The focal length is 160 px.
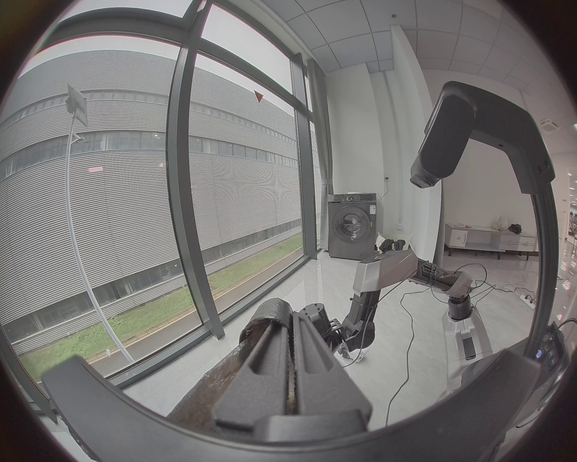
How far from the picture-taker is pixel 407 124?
1.632 metres

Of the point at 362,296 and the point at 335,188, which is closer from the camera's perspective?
the point at 362,296

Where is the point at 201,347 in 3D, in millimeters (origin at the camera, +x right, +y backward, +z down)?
(-554, -764, 727)

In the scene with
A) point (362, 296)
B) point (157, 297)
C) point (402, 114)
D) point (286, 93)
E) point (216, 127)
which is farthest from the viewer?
point (402, 114)

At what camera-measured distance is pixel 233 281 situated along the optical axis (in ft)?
3.717

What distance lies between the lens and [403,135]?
1718 mm

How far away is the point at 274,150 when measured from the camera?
4.730 feet

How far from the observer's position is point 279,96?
139.6cm

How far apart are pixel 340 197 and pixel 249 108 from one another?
53.53 inches

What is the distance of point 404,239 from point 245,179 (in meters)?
1.777

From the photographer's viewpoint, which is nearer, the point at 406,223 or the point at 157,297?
the point at 157,297

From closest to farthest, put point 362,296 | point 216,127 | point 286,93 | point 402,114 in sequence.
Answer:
point 362,296 < point 216,127 < point 286,93 < point 402,114

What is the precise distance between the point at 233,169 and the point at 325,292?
1263 millimetres

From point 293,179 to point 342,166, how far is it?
853mm

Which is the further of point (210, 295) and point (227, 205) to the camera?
point (227, 205)

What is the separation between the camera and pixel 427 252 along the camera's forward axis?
4.089 feet

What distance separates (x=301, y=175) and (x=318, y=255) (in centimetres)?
112.5

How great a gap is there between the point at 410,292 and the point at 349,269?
28.02 inches

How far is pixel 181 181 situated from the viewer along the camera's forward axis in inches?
25.45

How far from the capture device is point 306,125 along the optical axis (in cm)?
167.9

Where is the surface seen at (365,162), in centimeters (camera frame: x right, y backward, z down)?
(106.1, -193.4, -97.6)

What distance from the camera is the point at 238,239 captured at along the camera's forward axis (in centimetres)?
116.2

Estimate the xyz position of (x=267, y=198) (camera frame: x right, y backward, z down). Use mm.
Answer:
(-205, -1415, -309)
